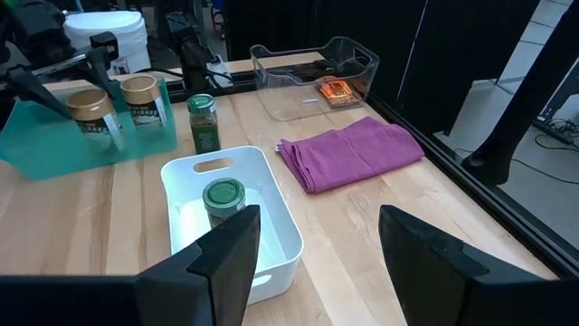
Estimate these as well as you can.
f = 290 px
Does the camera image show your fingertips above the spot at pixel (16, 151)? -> No
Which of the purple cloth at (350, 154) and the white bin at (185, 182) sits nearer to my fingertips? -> The white bin
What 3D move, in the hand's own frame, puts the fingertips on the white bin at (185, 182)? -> Left 160 mm, down 114 mm and forward 287 mm
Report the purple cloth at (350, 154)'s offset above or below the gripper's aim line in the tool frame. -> Down 109 mm
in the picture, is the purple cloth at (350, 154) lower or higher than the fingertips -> Higher
